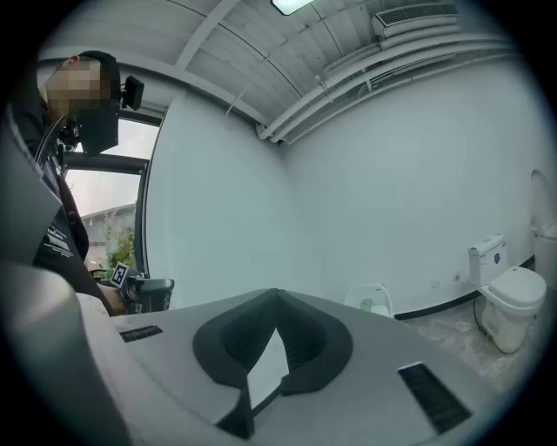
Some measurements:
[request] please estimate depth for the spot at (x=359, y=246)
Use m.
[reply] 1.552 m.
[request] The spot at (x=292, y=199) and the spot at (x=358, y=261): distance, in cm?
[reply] 126.8 cm.
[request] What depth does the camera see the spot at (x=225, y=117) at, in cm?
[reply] 145.9 cm.
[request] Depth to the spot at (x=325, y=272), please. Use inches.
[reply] 71.9 in.
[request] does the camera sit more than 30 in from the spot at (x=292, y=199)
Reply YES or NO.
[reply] YES.
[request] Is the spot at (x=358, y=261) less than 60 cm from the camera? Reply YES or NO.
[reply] NO.
